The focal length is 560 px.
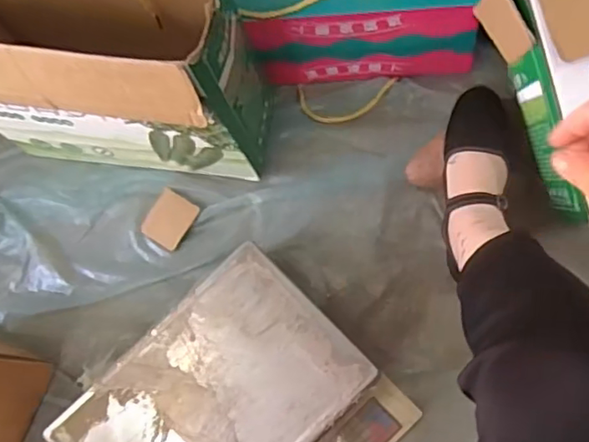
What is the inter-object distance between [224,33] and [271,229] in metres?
0.257

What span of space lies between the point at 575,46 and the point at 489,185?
0.169 m

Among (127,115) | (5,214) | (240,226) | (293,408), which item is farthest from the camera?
(5,214)

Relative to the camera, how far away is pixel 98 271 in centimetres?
84.2

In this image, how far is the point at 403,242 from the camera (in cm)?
75.5

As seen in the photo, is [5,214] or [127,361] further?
[5,214]

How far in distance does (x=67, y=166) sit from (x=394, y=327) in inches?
21.11

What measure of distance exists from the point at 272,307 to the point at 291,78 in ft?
1.208

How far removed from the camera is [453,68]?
2.660 feet

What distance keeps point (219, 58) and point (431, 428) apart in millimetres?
493

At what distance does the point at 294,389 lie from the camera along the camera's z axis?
0.630 metres

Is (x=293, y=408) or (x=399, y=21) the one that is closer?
(x=293, y=408)

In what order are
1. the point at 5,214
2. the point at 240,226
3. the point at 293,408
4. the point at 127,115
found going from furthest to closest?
the point at 5,214
the point at 240,226
the point at 127,115
the point at 293,408

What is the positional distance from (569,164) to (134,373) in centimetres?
53.2

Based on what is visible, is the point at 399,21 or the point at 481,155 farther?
the point at 399,21

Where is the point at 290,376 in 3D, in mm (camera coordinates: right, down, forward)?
(-3, 182, 635)

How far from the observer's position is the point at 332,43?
77.5 cm

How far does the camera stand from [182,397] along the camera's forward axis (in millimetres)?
656

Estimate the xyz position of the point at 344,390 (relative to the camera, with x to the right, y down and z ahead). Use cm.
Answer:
(5.8, 19.4, 61.3)

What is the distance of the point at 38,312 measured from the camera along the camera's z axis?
0.843 m

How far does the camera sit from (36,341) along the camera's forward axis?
0.833 m

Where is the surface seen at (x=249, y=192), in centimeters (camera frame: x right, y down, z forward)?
(-5.7, -3.3, 81.9)

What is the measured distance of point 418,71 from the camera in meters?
0.824
